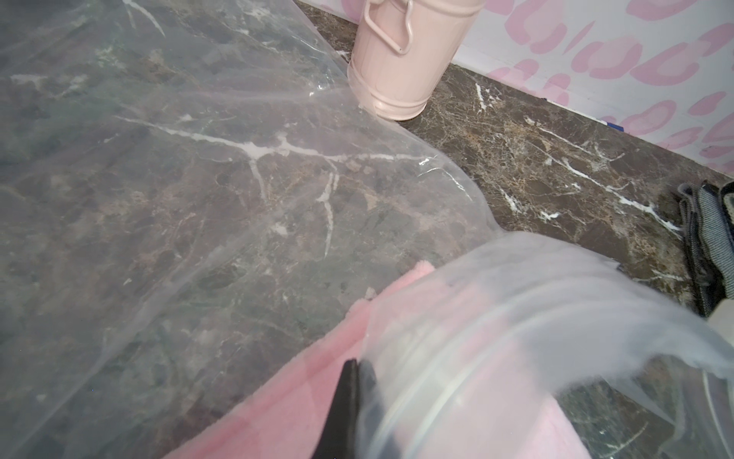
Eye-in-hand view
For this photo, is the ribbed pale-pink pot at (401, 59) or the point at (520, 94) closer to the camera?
the ribbed pale-pink pot at (401, 59)
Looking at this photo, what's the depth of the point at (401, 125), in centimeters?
26.2 cm
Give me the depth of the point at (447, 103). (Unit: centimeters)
29.4 cm
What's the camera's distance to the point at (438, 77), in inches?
9.4 in
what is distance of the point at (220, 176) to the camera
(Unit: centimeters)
19.6 cm
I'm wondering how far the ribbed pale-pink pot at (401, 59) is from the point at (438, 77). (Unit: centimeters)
5.1 cm
